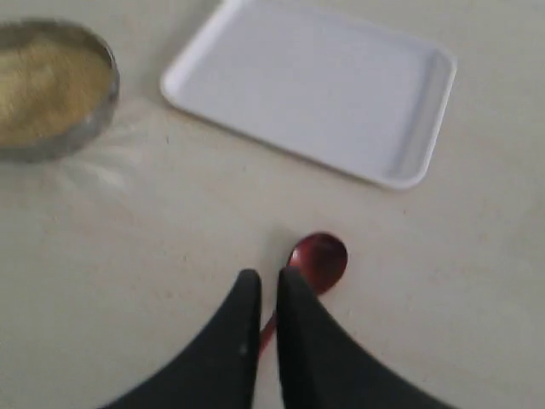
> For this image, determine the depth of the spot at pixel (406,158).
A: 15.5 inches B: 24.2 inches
A
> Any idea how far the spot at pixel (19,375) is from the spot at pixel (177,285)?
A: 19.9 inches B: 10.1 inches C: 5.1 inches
B
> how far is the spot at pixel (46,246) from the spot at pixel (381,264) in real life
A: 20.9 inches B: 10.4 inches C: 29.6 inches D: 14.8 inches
B
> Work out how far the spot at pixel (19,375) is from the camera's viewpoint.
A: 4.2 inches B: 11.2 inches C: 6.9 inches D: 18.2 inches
B
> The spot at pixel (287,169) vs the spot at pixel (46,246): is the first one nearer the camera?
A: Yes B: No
B
